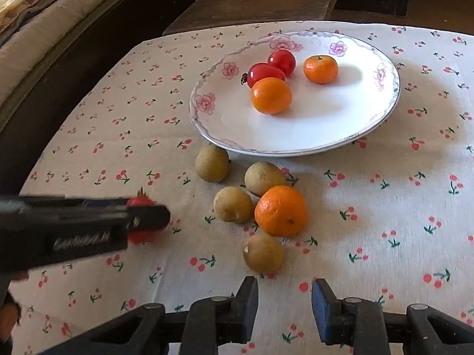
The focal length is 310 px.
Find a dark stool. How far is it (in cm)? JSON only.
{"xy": [251, 7], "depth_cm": 41.4}
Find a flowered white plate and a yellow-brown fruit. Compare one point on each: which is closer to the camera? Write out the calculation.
Flowered white plate: at (321, 130), depth ≈ 24.5 cm
Yellow-brown fruit: at (262, 252), depth ≈ 18.8 cm
Depths: 18.8 < 24.5
Answer: yellow-brown fruit
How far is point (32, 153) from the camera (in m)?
0.32
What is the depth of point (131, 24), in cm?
45.7
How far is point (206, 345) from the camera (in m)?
0.07
